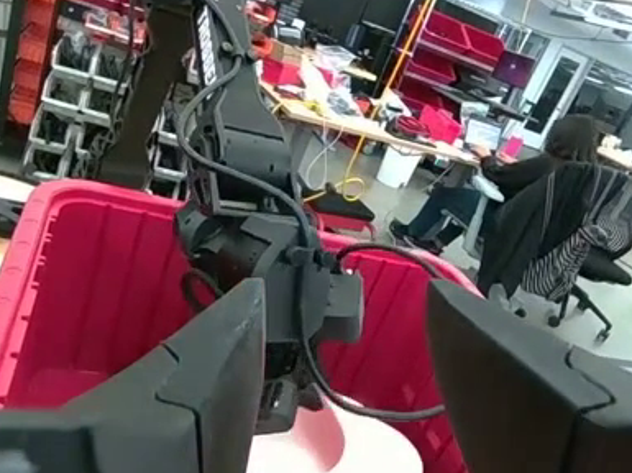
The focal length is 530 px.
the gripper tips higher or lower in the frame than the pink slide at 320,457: Higher.
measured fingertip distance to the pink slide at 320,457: 438 mm.
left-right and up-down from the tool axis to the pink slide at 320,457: Right 15 mm, down 333 mm.
